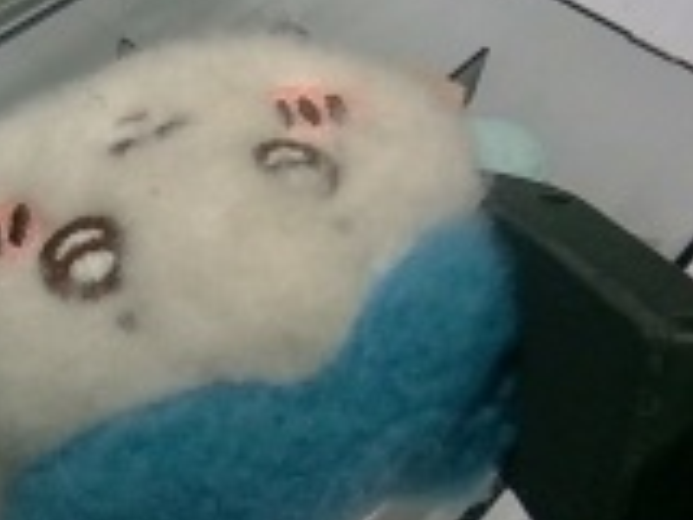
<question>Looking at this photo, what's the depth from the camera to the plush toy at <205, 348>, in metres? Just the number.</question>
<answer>0.069</answer>
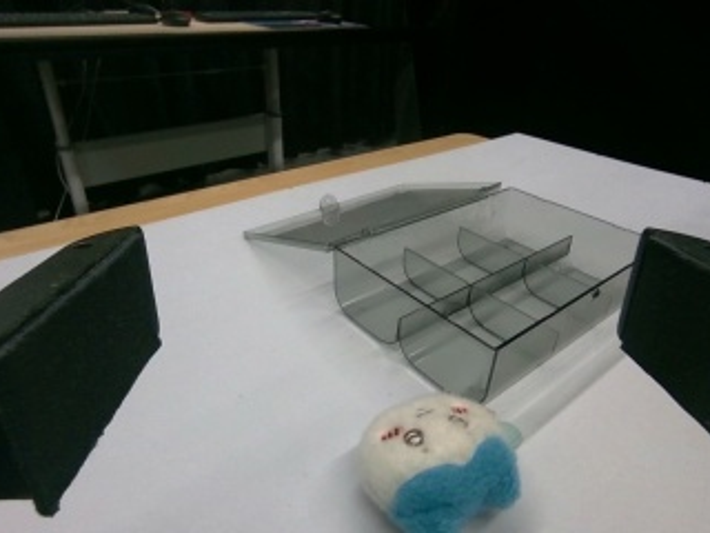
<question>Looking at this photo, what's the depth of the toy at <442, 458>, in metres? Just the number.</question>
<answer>0.181</answer>
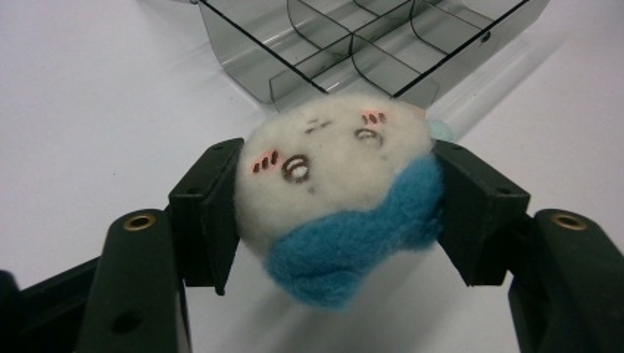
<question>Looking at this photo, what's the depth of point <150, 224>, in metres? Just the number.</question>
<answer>0.069</answer>
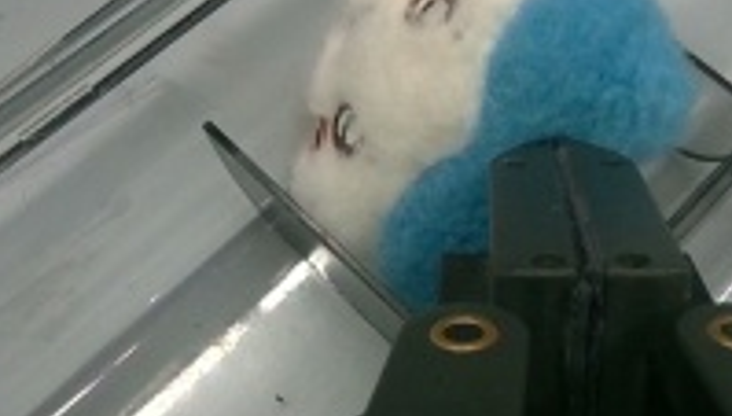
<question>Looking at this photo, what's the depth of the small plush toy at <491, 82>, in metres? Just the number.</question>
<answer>0.094</answer>
